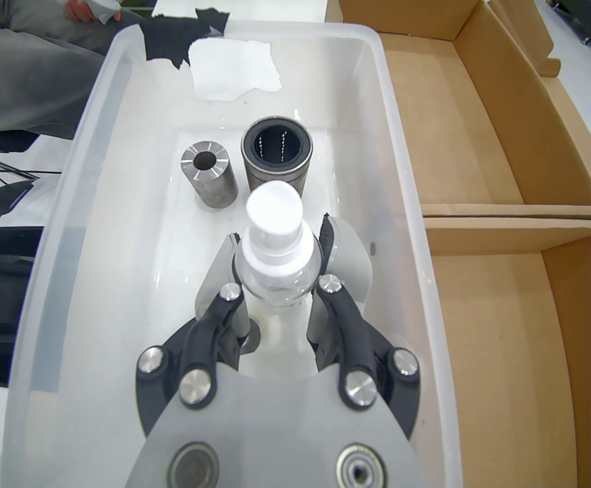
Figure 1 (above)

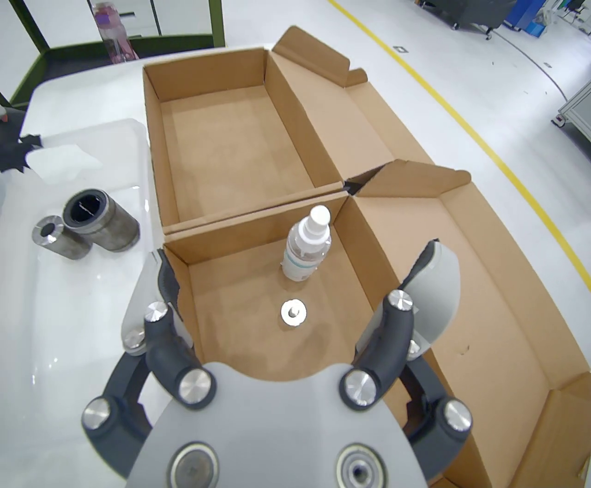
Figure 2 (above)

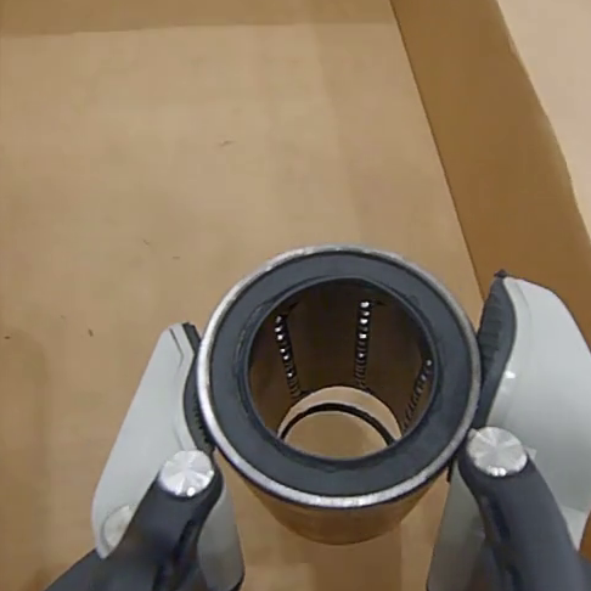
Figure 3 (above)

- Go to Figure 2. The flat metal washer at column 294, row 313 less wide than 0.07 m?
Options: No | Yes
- Yes
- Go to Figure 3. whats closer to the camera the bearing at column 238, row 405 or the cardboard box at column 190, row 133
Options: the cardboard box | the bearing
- the bearing
